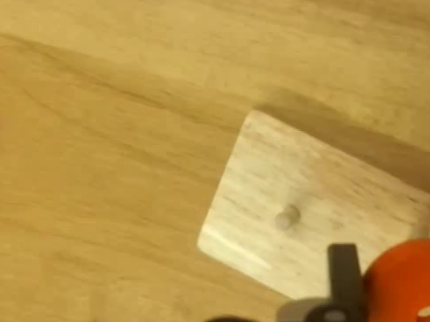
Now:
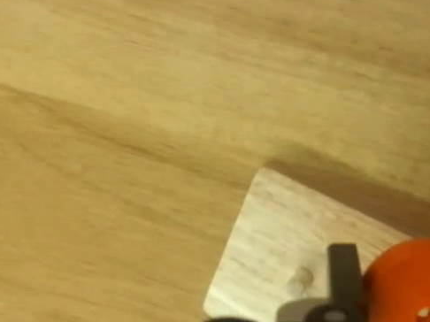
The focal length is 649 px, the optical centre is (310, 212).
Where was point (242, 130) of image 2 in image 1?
[235, 76]
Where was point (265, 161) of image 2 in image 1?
[256, 105]
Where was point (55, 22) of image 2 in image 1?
out of view
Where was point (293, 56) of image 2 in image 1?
[282, 5]
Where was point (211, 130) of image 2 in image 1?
[205, 77]
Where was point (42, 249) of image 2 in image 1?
[45, 192]
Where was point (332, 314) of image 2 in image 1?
on the gripper
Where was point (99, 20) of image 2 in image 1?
out of view
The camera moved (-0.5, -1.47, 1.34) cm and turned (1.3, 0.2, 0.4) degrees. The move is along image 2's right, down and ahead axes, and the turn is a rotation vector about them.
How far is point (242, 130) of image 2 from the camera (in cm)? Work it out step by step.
Match in image 1: (235, 76)
Lens distortion: small
Corrected for the turn = (235, 76) rotated by (-1.3, -0.2, -0.4) degrees = (232, 92)
Disparity in y = 92 − 130 = -38 px
Pixels from centre = 92 − 212 = -120 px
Depth = (focal length × move down − pixels from centre × move ahead) / disparity = (649 × (-1.47) − (-120) × 1.34) / (-38) = (-954.03 − (-160.8)) / (-38) = -793.23 / (-38) = 20.9 cm
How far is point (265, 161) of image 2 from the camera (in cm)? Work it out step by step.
Match in image 1: (256, 105)
Lens distortion: small
Corrected for the turn = (256, 105) rotated by (-1.3, -0.2, -0.4) degrees = (253, 120)
Disparity in y = 120 − 161 = -41 px
Pixels from centre = 120 − 212 = -92 px
Depth = (focal length × move down − pixels from centre × move ahead) / disparity = (649 × (-1.47) − (-92) × 1.34) / (-41) = (-954.03 − (-123.28)) / (-41) = -830.75 / (-41) = 20.3 cm
